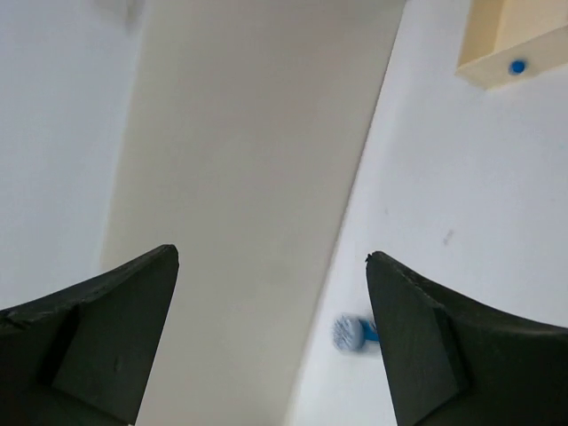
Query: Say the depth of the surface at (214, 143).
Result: Somewhere near 70cm.
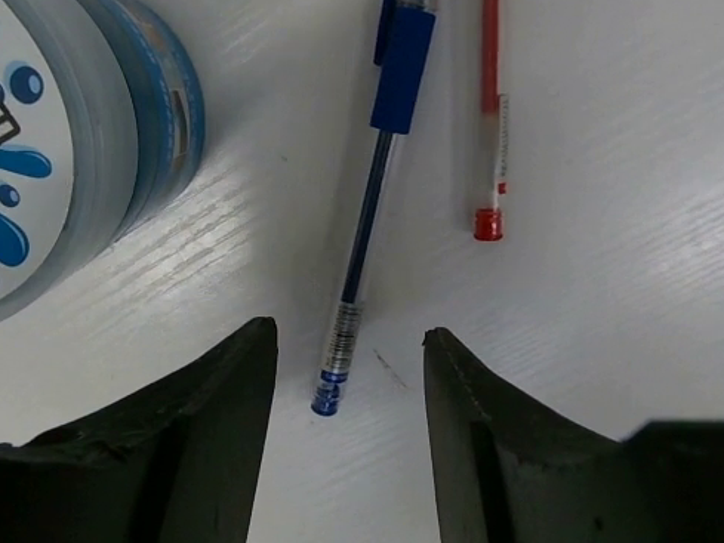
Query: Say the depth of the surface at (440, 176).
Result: Somewhere near 16cm.
